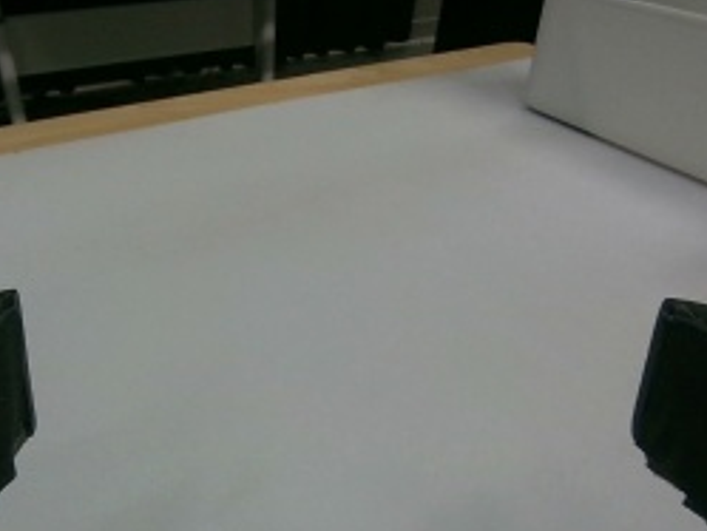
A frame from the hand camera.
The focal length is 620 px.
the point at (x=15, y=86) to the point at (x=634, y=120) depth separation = 105.6 centimeters
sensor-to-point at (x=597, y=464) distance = 23.1 centimeters
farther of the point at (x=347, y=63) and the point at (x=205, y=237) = The point at (x=347, y=63)
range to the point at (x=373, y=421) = 23.3 centimeters
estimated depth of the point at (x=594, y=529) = 20.8 centimeters
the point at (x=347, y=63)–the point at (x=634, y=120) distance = 227.7 centimeters
